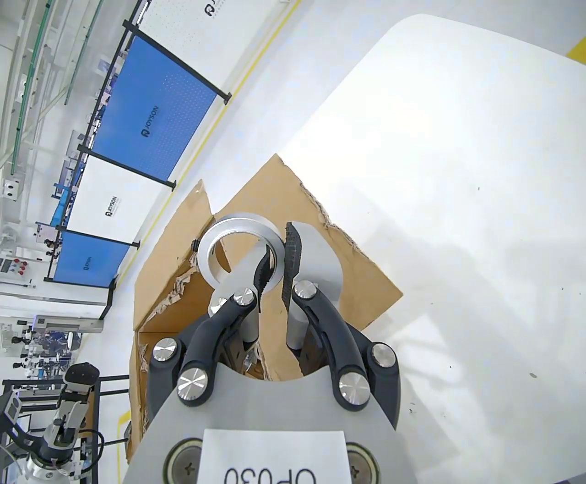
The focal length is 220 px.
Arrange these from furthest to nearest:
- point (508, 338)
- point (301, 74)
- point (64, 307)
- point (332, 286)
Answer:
1. point (64, 307)
2. point (301, 74)
3. point (508, 338)
4. point (332, 286)

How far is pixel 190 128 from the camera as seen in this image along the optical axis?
8.889ft

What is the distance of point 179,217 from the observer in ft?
1.321

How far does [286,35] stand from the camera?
2022 millimetres

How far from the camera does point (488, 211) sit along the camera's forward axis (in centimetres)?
22.1

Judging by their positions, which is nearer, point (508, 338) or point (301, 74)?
point (508, 338)

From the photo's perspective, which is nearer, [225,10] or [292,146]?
[292,146]

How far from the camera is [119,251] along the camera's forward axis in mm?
3641

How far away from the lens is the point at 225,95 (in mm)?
2549

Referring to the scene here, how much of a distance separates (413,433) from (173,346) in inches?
11.44

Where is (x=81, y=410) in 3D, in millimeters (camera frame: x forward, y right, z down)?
(353, -354, 318)

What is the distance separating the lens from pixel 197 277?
374mm

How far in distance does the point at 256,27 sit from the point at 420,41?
8.978 ft

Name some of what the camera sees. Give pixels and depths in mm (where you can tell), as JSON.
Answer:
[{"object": "silver metal ring", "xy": [238, 249]}, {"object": "white table", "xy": [457, 184], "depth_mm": 250}]

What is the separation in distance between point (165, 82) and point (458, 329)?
121.02 inches

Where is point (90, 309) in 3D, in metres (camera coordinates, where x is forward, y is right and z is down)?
(3.462, -3.124, 1.248)

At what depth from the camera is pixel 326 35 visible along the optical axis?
1585 millimetres

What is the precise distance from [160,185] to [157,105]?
1089 millimetres
